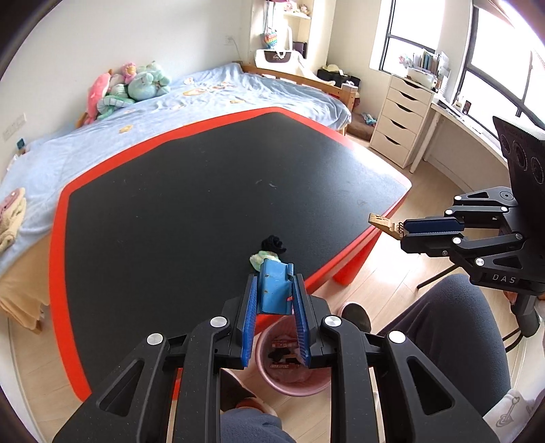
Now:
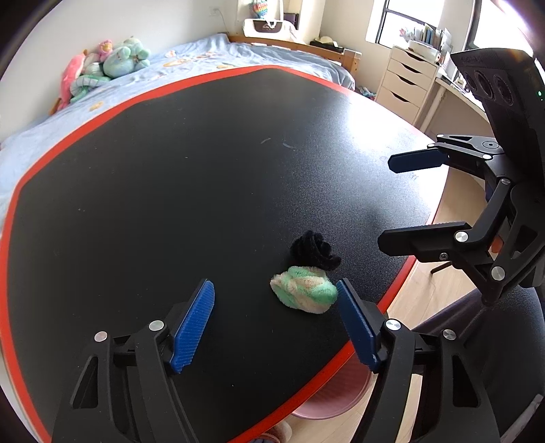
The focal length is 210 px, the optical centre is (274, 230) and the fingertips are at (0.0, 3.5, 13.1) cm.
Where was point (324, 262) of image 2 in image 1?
[277, 250]
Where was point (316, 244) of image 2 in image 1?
[273, 241]
